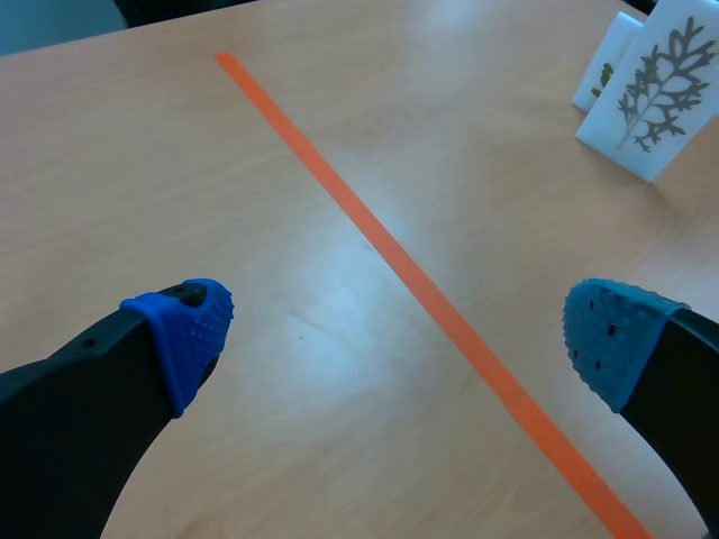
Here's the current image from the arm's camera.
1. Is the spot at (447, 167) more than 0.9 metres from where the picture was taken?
no
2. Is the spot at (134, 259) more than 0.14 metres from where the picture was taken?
yes
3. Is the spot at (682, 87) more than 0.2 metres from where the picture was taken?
yes
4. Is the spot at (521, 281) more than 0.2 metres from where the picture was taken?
yes
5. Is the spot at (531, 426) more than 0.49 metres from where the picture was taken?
no
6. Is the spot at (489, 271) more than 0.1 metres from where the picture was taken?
yes
